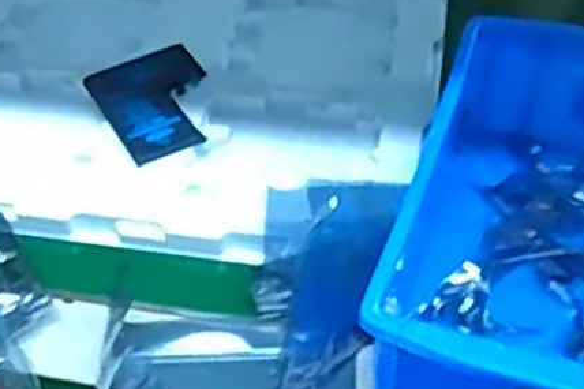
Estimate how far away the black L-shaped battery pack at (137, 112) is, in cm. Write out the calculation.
Endpoints: (99, 110), (205, 72)
Physical span ≈ 5.9 cm
Span in pixels = sqrt((205 - 99)^2 + (110 - 72)^2) = 113 px
Focal length ≈ 950 px
Distance from the camera = focal length * physical span / span in pixels = 950 * 5.9 / 113 = 49.6 cm
